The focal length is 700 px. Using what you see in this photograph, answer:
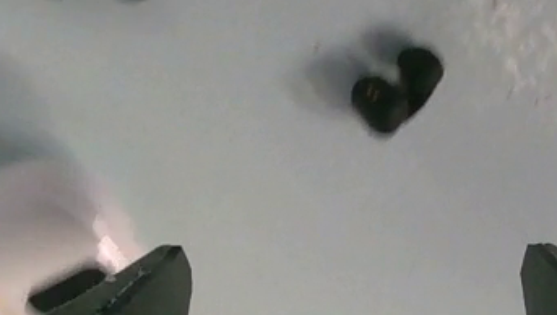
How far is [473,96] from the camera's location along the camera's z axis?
0.203 meters

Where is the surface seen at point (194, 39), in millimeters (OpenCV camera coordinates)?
(-18, -26, 161)

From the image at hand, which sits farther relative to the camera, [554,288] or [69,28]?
[69,28]

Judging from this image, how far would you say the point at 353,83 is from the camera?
18.4 centimetres

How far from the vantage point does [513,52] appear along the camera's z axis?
0.200 m

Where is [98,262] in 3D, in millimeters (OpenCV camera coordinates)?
(-40, 24, 163)

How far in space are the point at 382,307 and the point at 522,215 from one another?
0.061 metres

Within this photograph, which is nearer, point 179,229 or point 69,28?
point 69,28

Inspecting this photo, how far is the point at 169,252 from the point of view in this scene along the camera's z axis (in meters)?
0.146

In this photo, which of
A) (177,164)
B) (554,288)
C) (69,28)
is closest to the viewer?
(554,288)

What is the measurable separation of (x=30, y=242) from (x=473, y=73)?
4.90 inches

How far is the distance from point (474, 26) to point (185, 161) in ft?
0.282

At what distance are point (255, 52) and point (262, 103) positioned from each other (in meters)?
0.015

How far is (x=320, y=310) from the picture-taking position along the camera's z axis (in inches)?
9.24

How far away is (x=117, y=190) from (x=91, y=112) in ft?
0.077

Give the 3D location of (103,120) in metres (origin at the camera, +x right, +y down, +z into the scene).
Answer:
(-0.039, -0.008, 0.165)

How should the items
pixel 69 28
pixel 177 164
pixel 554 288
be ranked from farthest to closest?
pixel 177 164
pixel 69 28
pixel 554 288

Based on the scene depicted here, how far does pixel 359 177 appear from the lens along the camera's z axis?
0.206 m

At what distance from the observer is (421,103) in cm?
18.5

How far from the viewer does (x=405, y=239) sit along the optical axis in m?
0.230

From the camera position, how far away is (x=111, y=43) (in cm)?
15.5

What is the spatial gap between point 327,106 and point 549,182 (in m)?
0.104

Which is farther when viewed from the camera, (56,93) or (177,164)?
(177,164)
